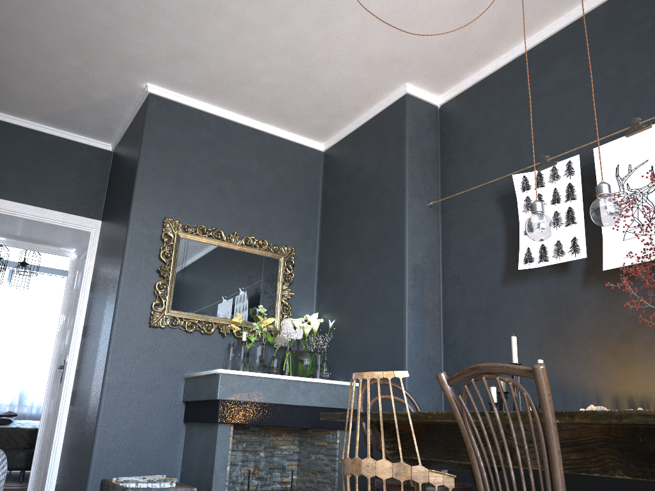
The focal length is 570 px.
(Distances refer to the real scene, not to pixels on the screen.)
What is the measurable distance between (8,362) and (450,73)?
7497 mm

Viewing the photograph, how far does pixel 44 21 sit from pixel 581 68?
10.5 feet

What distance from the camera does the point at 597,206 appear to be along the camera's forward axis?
211 cm

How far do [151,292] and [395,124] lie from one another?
2047mm

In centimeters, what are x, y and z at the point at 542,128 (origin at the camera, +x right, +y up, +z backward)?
(124, 73, -328)

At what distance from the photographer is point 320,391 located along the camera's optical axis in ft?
11.9

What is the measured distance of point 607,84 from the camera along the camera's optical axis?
2972 mm

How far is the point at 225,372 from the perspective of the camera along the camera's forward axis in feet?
10.8

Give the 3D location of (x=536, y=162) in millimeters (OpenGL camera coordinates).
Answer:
(1206, 529, -3264)

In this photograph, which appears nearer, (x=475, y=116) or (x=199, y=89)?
(x=475, y=116)

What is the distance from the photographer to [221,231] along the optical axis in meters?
4.14

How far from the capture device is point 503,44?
3.53 m

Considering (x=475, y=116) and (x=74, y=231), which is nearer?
(x=475, y=116)

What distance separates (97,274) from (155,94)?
1471mm

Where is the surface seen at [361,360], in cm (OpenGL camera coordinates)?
(23, -72, -382)

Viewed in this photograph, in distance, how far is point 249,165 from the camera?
14.6 ft

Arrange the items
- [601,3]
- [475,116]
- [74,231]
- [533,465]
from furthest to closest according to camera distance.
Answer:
[74,231] > [475,116] > [601,3] > [533,465]

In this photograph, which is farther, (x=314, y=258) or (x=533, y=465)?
(x=314, y=258)

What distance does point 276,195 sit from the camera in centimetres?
452

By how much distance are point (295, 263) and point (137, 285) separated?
4.07ft

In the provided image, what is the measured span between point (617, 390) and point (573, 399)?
233 millimetres

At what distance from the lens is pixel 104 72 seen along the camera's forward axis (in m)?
4.00

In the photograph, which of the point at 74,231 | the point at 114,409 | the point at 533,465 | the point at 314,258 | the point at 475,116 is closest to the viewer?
the point at 533,465
